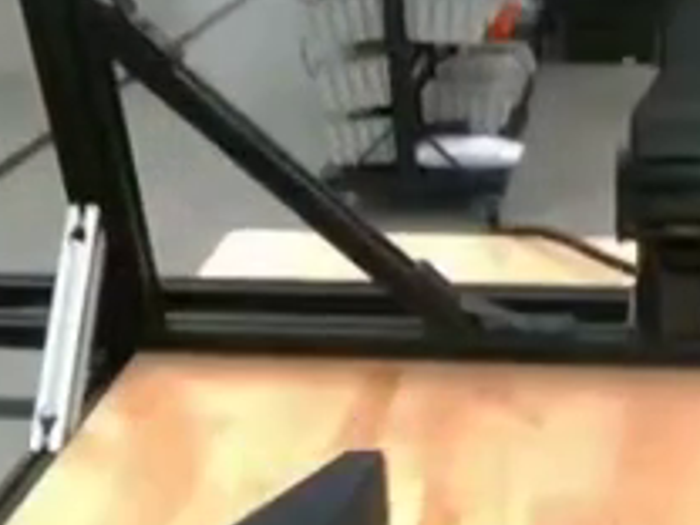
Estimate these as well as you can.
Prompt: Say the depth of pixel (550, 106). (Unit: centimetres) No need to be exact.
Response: 350 cm

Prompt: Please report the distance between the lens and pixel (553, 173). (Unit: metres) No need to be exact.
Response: 3.01 m

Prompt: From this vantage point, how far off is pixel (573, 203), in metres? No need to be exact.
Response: 2.81 m

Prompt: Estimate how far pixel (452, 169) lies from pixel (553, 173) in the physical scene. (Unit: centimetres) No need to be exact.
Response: 39 cm

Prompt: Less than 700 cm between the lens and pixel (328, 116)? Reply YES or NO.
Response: YES

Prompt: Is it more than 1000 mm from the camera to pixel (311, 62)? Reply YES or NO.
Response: YES

